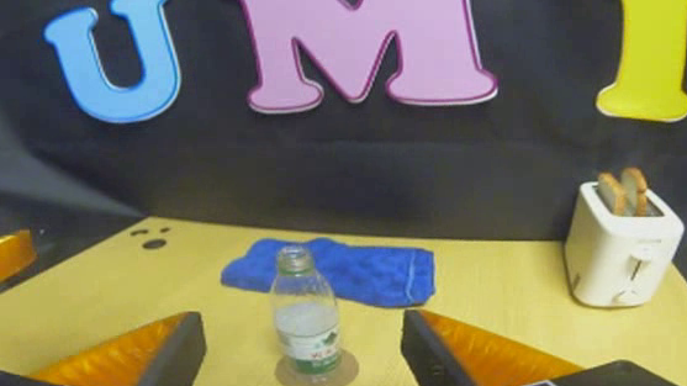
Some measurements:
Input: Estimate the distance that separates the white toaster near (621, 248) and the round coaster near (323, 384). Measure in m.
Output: 0.440 meters
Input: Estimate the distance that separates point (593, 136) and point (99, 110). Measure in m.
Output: 0.934 meters
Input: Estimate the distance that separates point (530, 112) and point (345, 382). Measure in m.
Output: 0.512 meters
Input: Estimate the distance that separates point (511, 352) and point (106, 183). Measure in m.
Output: 0.950 meters
